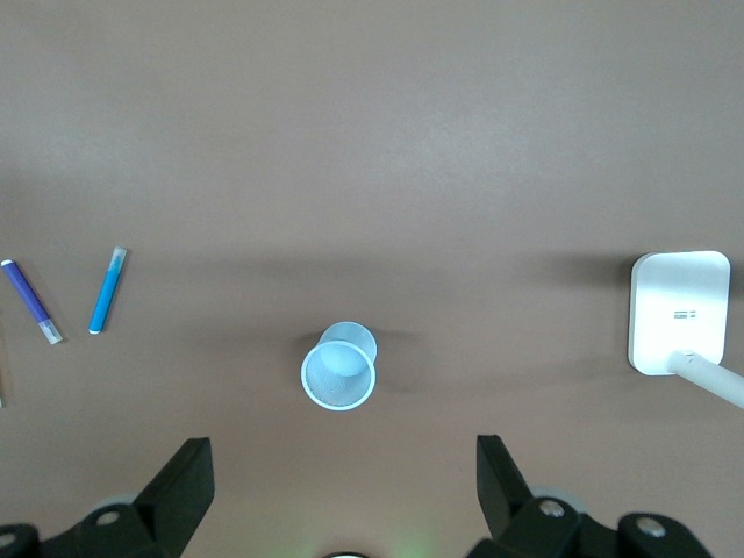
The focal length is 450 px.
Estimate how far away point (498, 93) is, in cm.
56.4
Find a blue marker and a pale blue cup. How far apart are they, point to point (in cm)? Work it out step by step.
Blue marker: at (117, 260), depth ≈ 62.1 cm
Pale blue cup: at (340, 377), depth ≈ 62.2 cm
Difference across the image ≈ 34.8 cm
Depth difference = 62.2 - 62.1 = 0.1 cm
Distance = √(difference across the image² + depth difference²) = √(34.8² + 0.1²) = 34.8 cm
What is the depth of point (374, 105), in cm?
57.2
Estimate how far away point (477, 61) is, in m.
0.557
